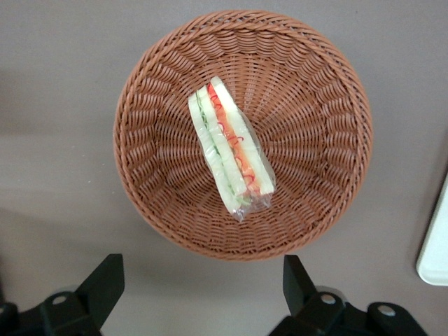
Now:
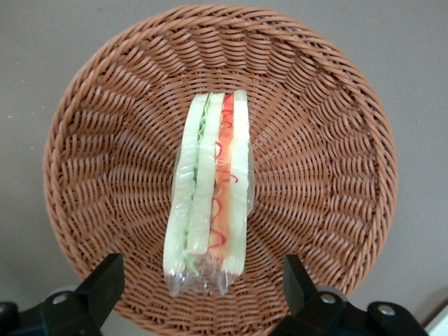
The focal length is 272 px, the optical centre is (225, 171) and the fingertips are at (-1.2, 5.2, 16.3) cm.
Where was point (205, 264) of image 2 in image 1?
[249, 196]
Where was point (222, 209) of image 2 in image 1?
[243, 161]
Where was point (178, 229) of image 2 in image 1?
[224, 186]
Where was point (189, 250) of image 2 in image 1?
[236, 193]
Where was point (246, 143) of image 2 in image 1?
[236, 112]
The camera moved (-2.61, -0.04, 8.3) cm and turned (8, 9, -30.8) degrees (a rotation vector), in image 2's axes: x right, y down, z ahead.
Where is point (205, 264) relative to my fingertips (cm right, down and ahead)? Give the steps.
Same point in image 1: (249, 196)
Lens distortion: small
Without the rotation = (249, 196) rotated by (-8, -9, 30.8) degrees = (181, 231)
Parallax in y = 231 − 264 = -33 px
Pixels from centre = 231 − 171 = 60 px
Depth = (focal length × move down − pixels from centre × move ahead) ÷ parallax = (272 × (-0.04) − 60 × 8.3) ÷ (-33) = (-10.88 − 498) ÷ (-33) = -508.88 ÷ (-33) = 15.4 cm
Right of the camera = (x − centre x) × depth ÷ focal length = (205 − 225) × 15.4 ÷ 272 = -1.1 cm
Down from the camera = (y − centre y) × depth ÷ focal length = (264 − 171) × 15.4 ÷ 272 = 5.3 cm
From the fingertips = (right, down, depth) − fingertips = (-1.1, 5.3, 15.4) − (-1.2, 5.2, 16.3) = (0.1, 0.1, -0.9) cm
Is that point where the fingertips would close? yes
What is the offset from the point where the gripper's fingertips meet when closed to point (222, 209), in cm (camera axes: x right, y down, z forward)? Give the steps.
Same point in image 1: (243, 161)
Lens distortion: small
Without the rotation = (243, 161) rotated by (-8, -9, 30.8) degrees = (195, 197)
Parallax in x = 195 − 222 = -27 px
Pixels from centre = 195 − 225 = -30 px
Depth = (focal length × move right − pixels from centre × move ahead) ÷ parallax = (272 × (-2.61) − (-30) × 8.3) ÷ (-27) = (-709.92 − (-249)) ÷ (-27) = -460.92 ÷ (-27) = 17.1 cm
Right of the camera = (x − centre x) × depth ÷ focal length = (222 − 225) × 17.1 ÷ 272 = -0.2 cm
Down from the camera = (y − centre y) × depth ÷ focal length = (209 − 171) × 17.1 ÷ 272 = 2.4 cm
From the fingertips = (right, down, depth) − fingertips = (-0.2, 2.4, 17.1) − (-1.2, 5.2, 16.3) = (1.0, -2.8, 0.8) cm
Is that point where the fingertips would close? no
